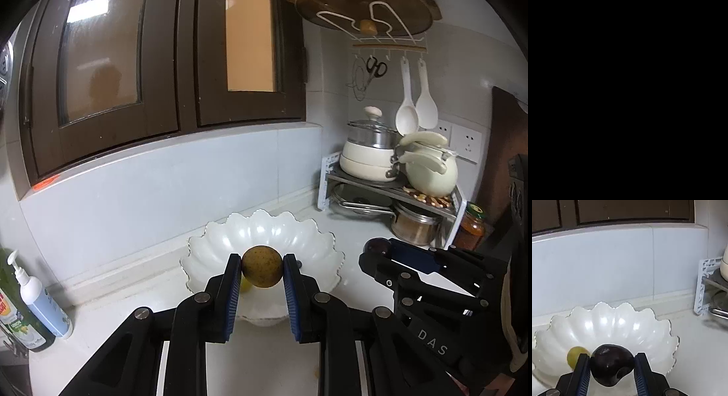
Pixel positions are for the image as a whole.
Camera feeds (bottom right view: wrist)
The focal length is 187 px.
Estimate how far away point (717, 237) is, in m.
0.476
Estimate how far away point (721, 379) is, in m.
0.302
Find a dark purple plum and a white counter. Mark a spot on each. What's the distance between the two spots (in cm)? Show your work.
Dark purple plum: pixel (611, 364), depth ≈ 11.1 cm
White counter: pixel (714, 372), depth ≈ 32.0 cm
Offset in the image plane ≈ 22.9 cm
Depth offset = 32.0 - 11.1 = 20.9 cm
Total distance = sqrt(offset in the image plane^2 + depth offset^2) = sqrt(22.9^2 + 20.9^2) = 31.0 cm
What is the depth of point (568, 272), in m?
0.429
